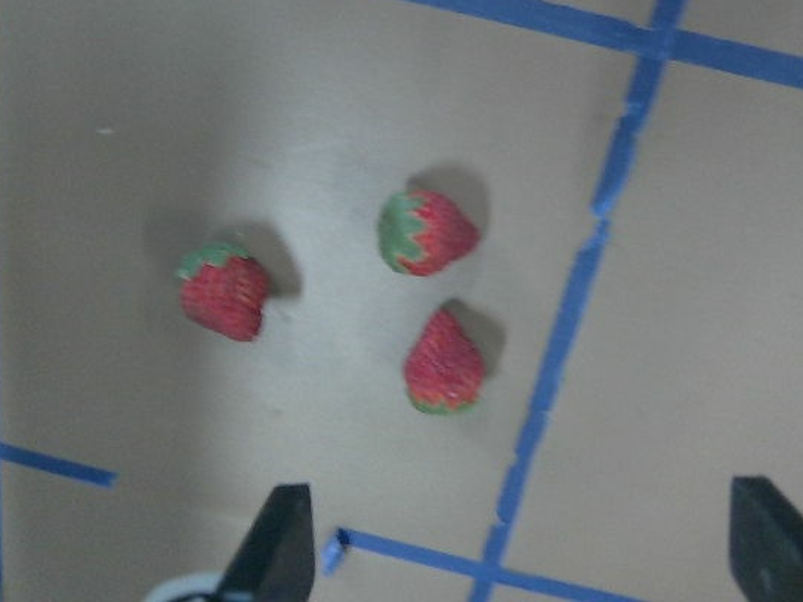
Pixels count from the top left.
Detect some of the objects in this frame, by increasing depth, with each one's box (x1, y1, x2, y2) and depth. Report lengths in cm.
- red strawberry: [377, 189, 481, 277], 22.9 cm
- red strawberry: [177, 243, 269, 342], 24.6 cm
- red strawberry: [404, 308, 485, 414], 25.1 cm

